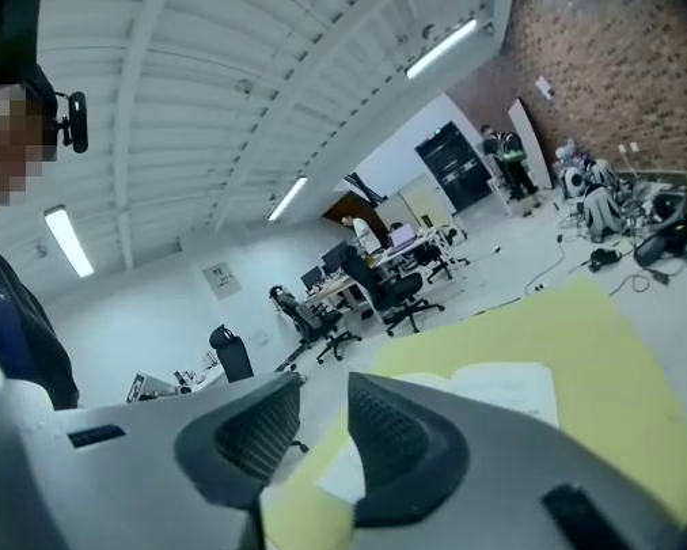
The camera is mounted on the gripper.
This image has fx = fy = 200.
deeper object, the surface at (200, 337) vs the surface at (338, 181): surface at (338, 181)
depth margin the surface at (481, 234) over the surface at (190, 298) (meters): 0.77
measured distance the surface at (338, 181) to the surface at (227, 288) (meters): 3.09
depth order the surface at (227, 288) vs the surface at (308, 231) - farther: surface at (308, 231)
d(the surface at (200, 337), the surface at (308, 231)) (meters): 3.57
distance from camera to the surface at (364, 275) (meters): 2.24
